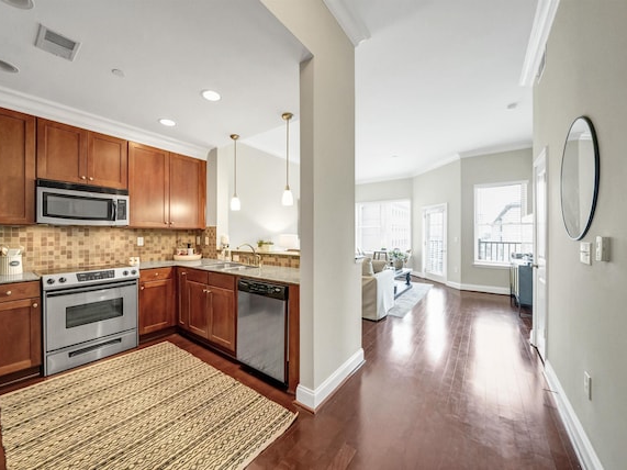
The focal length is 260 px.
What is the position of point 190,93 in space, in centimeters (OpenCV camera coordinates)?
(-118, -135, 246)

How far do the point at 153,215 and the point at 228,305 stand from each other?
1.77m

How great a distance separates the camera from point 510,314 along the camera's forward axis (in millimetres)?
4194

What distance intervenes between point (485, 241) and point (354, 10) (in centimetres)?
543

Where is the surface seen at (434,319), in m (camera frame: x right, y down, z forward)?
(1.75, 1.23, 3.94)

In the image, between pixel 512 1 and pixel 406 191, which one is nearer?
pixel 512 1

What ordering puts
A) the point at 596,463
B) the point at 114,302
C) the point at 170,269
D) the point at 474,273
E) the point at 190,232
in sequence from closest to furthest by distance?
the point at 596,463
the point at 114,302
the point at 170,269
the point at 190,232
the point at 474,273

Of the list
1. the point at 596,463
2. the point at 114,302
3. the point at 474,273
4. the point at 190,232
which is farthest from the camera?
the point at 474,273

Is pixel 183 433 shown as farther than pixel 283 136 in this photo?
No

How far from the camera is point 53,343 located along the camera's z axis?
2269 mm

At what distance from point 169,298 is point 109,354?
2.60ft

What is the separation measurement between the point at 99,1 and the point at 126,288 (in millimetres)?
2459

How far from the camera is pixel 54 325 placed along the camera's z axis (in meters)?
2.28

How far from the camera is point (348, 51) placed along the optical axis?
2287 mm

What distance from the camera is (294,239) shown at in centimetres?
546

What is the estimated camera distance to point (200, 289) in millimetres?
2920

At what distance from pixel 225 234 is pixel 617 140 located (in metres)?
3.86

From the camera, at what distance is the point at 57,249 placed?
9.20 ft

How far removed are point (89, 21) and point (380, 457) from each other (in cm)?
317

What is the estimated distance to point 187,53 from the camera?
1914 millimetres

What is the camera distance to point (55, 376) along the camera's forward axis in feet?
7.38

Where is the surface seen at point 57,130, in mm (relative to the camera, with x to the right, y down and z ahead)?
(-2639, -1077, 2583)

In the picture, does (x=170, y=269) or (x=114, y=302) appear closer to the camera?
(x=114, y=302)
